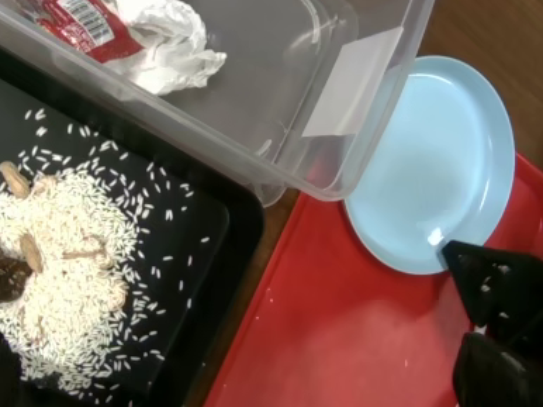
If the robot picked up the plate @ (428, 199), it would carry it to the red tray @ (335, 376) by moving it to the left in the frame.
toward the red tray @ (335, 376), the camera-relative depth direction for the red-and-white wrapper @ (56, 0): farther
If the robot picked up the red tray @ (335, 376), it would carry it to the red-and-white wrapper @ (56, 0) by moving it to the left in the frame.
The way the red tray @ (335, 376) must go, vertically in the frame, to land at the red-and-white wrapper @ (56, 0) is up.
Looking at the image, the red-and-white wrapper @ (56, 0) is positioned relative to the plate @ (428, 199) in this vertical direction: up.
